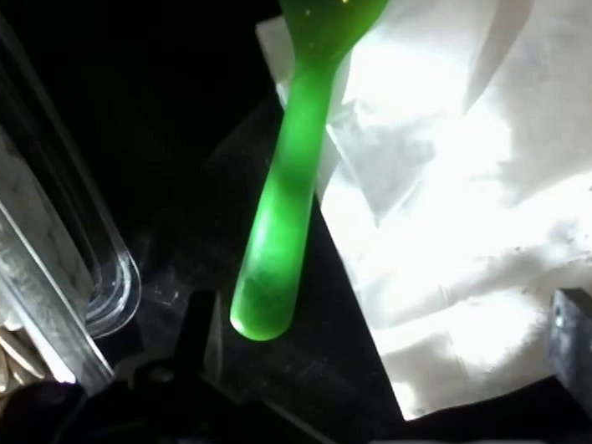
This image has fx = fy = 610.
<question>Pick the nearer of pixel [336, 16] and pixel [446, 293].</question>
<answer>Pixel [336, 16]</answer>
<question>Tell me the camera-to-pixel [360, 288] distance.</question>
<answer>22.3cm</answer>
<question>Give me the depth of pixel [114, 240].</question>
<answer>21.1cm</answer>
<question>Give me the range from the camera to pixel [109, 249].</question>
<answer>21.2cm</answer>
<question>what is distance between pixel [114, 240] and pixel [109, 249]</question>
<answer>0.4cm</answer>
